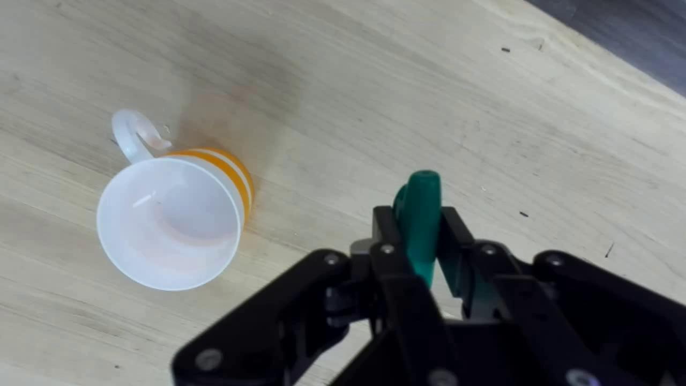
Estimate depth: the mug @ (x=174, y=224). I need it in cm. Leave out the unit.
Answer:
28
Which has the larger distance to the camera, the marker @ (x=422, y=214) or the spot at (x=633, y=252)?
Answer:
spot at (x=633, y=252)
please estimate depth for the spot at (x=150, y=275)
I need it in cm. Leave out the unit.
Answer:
21
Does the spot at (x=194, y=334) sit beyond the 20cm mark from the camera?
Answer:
Yes
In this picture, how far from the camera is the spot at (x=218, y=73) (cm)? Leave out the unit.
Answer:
27
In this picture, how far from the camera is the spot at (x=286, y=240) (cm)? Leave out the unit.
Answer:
30
